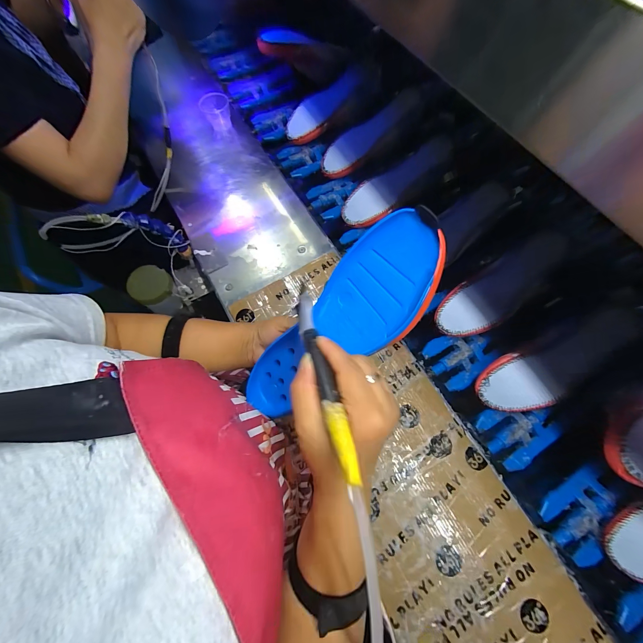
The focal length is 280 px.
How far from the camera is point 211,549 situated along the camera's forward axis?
0.166 meters

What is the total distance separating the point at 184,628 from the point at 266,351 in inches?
8.67

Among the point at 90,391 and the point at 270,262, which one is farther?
the point at 270,262

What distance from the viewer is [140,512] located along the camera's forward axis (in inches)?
6.33

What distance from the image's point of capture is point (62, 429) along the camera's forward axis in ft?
0.497

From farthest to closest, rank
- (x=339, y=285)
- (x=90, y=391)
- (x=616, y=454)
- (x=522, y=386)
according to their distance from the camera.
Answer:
1. (x=522, y=386)
2. (x=616, y=454)
3. (x=339, y=285)
4. (x=90, y=391)

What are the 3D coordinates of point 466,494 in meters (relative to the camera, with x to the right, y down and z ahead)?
(0.204, 0.242, 0.394)

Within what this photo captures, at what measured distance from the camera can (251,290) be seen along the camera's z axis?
52.0 cm

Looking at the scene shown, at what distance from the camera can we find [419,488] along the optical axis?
40.0cm

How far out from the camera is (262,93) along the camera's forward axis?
29.14 inches

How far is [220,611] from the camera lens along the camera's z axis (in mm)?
158

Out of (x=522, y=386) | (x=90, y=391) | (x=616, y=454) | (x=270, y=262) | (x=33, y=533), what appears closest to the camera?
(x=33, y=533)

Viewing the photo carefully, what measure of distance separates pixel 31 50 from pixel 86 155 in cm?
19.0

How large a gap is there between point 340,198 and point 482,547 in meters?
0.647

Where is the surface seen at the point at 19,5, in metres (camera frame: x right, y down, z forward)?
(-0.634, -0.663, 0.590)

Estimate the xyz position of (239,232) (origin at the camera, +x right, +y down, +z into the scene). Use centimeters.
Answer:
(-16.4, -17.8, 56.2)

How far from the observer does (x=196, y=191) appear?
611 millimetres

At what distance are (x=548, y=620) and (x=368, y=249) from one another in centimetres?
50.7

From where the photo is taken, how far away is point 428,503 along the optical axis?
1.289 ft

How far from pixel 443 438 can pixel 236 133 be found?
76.2cm

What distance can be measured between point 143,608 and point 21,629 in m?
0.048

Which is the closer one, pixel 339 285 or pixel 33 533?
pixel 33 533

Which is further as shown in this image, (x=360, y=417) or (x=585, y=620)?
(x=585, y=620)
